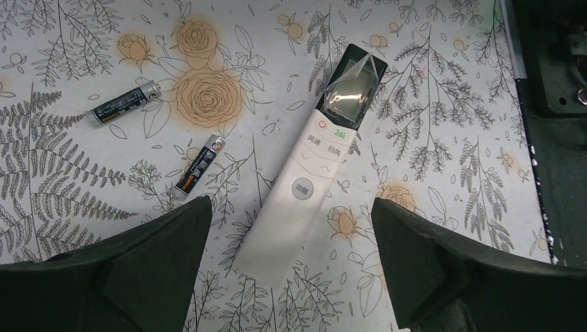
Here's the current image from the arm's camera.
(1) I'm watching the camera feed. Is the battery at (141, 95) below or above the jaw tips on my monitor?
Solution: Above
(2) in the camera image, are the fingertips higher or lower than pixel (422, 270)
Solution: Higher
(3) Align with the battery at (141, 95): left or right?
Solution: Left
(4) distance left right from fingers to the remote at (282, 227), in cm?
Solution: Left 0.5 centimetres
